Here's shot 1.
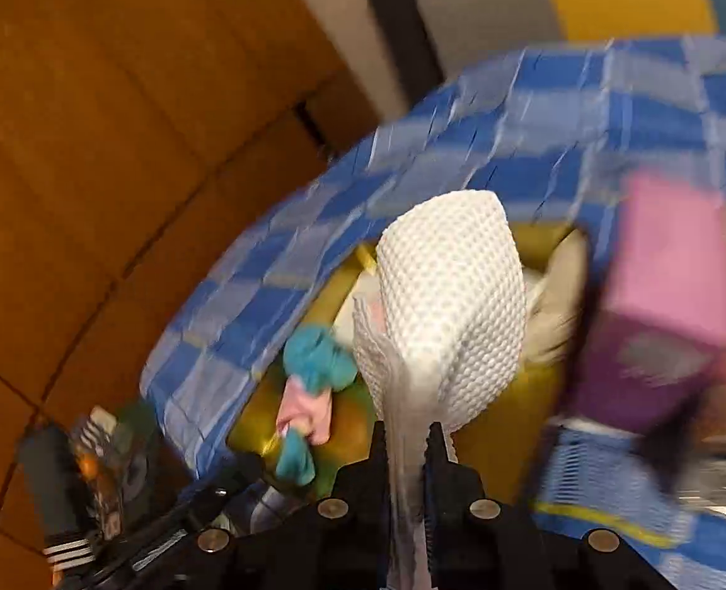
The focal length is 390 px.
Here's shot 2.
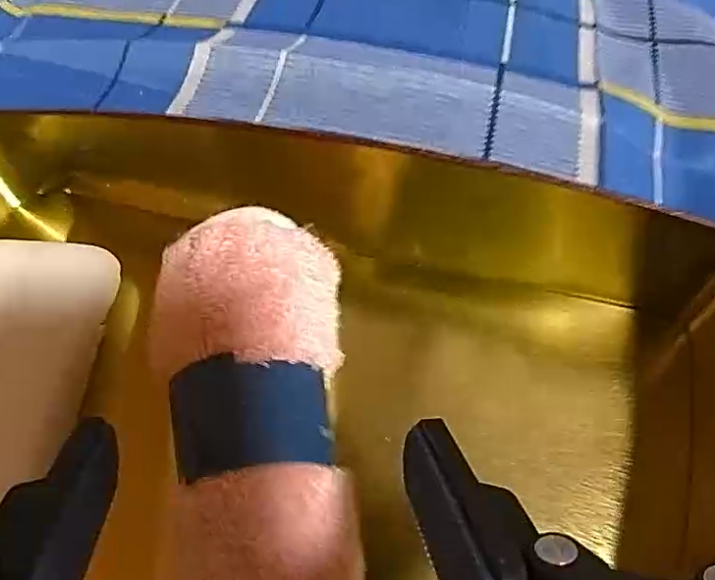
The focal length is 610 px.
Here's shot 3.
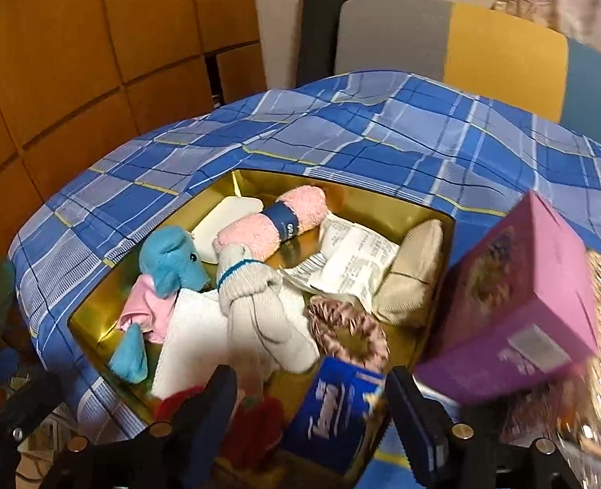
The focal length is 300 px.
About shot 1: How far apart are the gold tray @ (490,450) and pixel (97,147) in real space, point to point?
The estimated distance from pixel (97,147) to the gold tray @ (490,450) is 105.5 cm.
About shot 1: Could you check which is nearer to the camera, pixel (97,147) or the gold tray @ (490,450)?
In the depth comparison of pixel (97,147) and the gold tray @ (490,450), the closer one is the gold tray @ (490,450).
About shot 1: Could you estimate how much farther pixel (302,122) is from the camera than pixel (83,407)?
Relative to the camera, pixel (302,122) is deeper than pixel (83,407) by 50.6 cm.
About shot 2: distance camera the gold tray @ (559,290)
The range from the camera to the gold tray @ (559,290) is 19.7 cm.
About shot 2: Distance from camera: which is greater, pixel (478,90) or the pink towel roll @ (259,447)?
Between pixel (478,90) and the pink towel roll @ (259,447), the one lying at greater depth is pixel (478,90).
